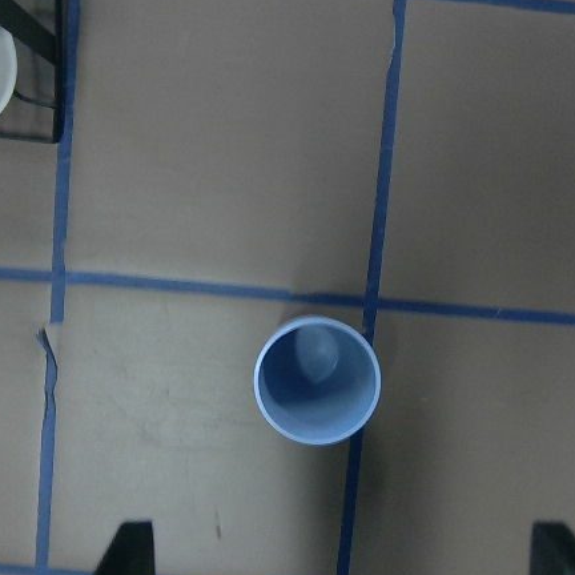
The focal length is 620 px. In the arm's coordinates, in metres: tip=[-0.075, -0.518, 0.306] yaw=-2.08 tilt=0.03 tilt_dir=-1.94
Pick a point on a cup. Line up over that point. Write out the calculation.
Cup: pixel (317, 373)
Where the gripper would land: (293, 346)
Offset right in the picture ≈ 0.019 m
Offset up in the picture ≈ -0.023 m
Picture right, in the arm's axes = (cos(yaw), sin(yaw)) = (cos(-2.08), sin(-2.08)) = (-0.487, -0.873)
Picture up, in the arm's axes = (-sin(yaw), cos(yaw)) = (0.873, -0.487)
Move = offset right * picture right + offset up * picture up = 0.019 * (-0.487, -0.873) + (-0.023) * (0.873, -0.487) = (-0.029, -0.005) m
Goal = tip + move = (-0.075, -0.518) + (-0.029, -0.005) = (-0.104, -0.523) m
Length of the move = sqrt((-0.029)^2 + (-0.005)^2) = 0.029 m
Lined up before moving (within 0.02 m)? 0.029 >= 0.02, so no
